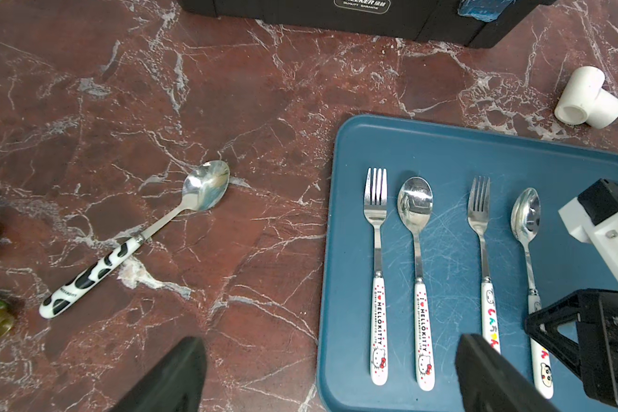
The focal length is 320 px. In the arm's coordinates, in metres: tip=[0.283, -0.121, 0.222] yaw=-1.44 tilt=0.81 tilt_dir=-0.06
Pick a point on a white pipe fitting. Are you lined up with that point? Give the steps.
White pipe fitting: at (587, 103)
Going straight down, the gripper lands at: (286, 304)
Gap right in the picture: about 0.336 m
Gap up in the picture: about 0.199 m
Picture right, in the arm's axes = (cos(yaw), sin(yaw)) = (cos(-1.44), sin(-1.44)) = (0.130, -0.991)
Picture up, in the arm's axes = (-sin(yaw), cos(yaw)) = (0.991, 0.130)
Move = gap right * picture right + gap up * picture up = 0.336 * (0.130, -0.991) + 0.199 * (0.991, 0.130) = (0.241, -0.307) m
New position = tip + move = (0.283, -0.121) + (0.241, -0.307) = (0.524, -0.428) m
Length of the move = sqrt(0.241^2 + (-0.307)^2) = 0.390 m
Lined up (within 0.02 m)? 0.390 >= 0.02, so no
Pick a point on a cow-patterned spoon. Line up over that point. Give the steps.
Cow-patterned spoon: at (206, 182)
Going straight down, the gripper lands at: (286, 304)
Gap right in the picture: about -0.076 m
Gap up in the picture: about 0.098 m
Picture right, in the arm's axes = (cos(yaw), sin(yaw)) = (cos(-1.44), sin(-1.44)) = (0.130, -0.991)
Picture up, in the arm's axes = (-sin(yaw), cos(yaw)) = (0.991, 0.130)
Move = gap right * picture right + gap up * picture up = -0.076 * (0.130, -0.991) + 0.098 * (0.991, 0.130) = (0.087, 0.088) m
New position = tip + move = (0.283, -0.121) + (0.087, 0.088) = (0.370, -0.033) m
Length of the move = sqrt(0.087^2 + 0.088^2) = 0.124 m
Lined up before the move (within 0.02 m)? 0.124 >= 0.02, so no
